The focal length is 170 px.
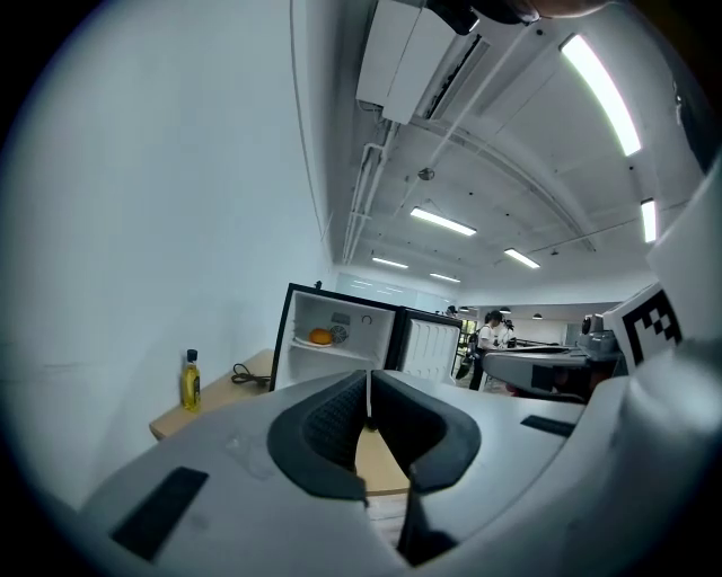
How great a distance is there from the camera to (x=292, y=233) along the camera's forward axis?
1.213 meters

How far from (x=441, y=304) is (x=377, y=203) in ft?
11.222

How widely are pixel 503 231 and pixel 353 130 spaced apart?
3707 millimetres

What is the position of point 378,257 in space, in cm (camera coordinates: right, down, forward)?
(42.1, -89.3, 506.2)

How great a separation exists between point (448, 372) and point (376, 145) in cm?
190.5

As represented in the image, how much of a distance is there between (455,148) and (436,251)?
3.528 m

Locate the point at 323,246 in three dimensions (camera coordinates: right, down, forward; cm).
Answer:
(-67.7, -67.3, 271.2)

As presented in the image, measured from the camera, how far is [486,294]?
15.077 feet

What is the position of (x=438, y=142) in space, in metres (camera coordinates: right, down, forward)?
(0.989, -1.945, 1.771)

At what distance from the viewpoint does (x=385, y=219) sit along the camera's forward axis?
13.338 feet

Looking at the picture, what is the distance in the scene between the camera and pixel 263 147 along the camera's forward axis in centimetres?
50.9

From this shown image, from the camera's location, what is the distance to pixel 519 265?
423.8 cm

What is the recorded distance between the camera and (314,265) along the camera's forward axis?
237.3 cm

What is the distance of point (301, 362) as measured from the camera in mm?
714

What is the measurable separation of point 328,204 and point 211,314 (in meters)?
2.098

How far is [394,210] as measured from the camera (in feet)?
11.945

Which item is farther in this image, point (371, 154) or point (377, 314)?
point (371, 154)

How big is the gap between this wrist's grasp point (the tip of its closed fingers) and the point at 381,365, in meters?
0.515

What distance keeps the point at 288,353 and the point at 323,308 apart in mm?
253

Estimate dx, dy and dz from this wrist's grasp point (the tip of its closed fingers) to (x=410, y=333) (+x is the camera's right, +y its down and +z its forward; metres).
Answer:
(0.146, 0.102, 0.445)

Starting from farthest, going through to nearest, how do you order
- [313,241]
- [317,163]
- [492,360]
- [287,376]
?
[313,241], [317,163], [287,376], [492,360]

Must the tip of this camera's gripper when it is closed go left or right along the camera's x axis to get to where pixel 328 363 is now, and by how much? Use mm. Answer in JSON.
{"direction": "left", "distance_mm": 170}

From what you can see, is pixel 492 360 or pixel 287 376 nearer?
pixel 492 360

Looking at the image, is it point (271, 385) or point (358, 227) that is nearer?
point (271, 385)

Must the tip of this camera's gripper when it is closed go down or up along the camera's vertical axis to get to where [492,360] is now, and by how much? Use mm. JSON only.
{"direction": "down", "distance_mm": 25}

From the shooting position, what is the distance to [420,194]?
9.591ft

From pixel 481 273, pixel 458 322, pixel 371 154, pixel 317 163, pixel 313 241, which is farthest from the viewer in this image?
pixel 481 273
